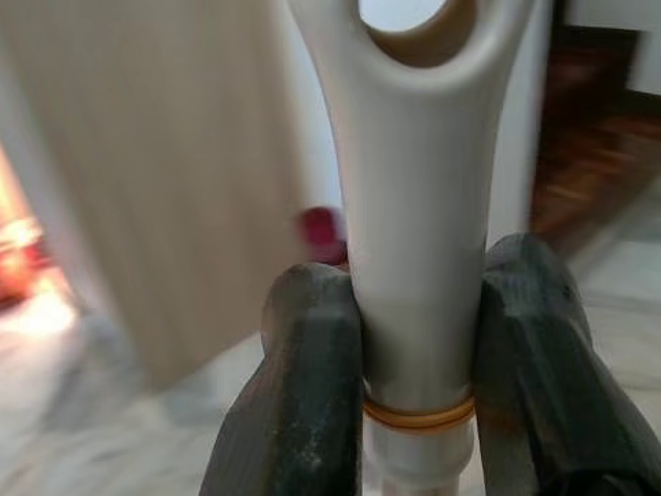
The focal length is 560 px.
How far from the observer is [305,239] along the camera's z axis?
101.4 centimetres

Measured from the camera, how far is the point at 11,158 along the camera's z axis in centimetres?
109.5

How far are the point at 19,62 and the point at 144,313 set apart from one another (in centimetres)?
44.3

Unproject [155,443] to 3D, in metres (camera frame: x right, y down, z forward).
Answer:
(-0.311, 0.349, 1.023)

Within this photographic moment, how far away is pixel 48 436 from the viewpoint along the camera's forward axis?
1.078 metres

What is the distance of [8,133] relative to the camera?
1004 mm

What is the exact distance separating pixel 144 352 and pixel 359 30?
42.75 inches

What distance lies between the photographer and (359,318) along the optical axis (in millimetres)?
84

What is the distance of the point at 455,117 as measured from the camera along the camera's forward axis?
0.065 meters

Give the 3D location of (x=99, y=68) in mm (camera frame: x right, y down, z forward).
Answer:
(-340, -266, 866)

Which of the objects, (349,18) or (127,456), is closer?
(349,18)

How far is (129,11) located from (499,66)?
0.920 meters

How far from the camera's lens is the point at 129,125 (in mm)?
907

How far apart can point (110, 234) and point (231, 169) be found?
237 millimetres

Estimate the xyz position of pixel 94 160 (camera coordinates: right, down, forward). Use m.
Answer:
(-0.361, -0.135, 0.895)

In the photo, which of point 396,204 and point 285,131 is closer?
point 396,204

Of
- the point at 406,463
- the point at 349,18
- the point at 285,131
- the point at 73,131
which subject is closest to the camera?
the point at 349,18

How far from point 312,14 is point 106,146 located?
2.997 ft

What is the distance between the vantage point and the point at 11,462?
103.8 cm

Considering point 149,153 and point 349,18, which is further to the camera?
point 149,153

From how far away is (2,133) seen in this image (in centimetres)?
105.3

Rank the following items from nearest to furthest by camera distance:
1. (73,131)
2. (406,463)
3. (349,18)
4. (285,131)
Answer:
(349,18)
(406,463)
(73,131)
(285,131)

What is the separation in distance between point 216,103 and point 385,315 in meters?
0.952
